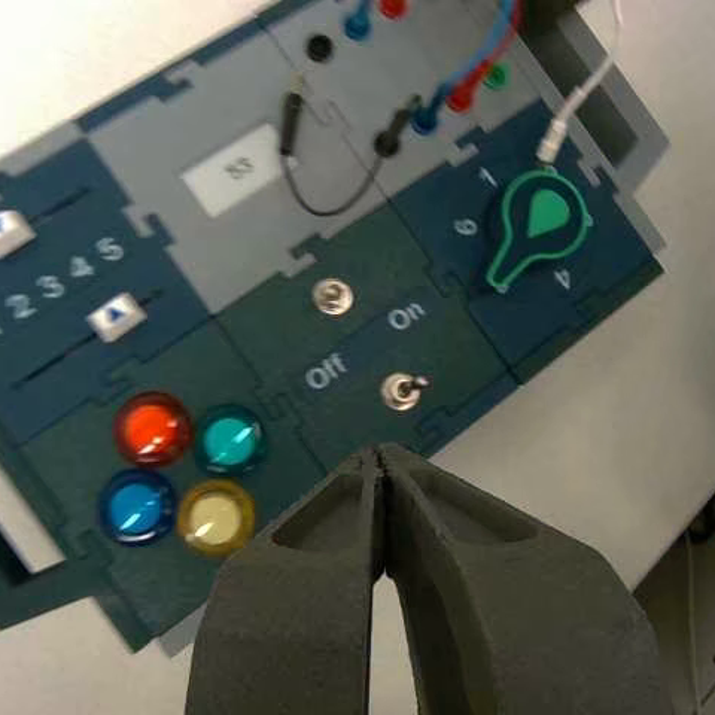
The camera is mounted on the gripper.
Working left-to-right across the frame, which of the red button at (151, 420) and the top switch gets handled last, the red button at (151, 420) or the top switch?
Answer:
The red button
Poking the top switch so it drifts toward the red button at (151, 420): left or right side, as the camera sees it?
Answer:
Left
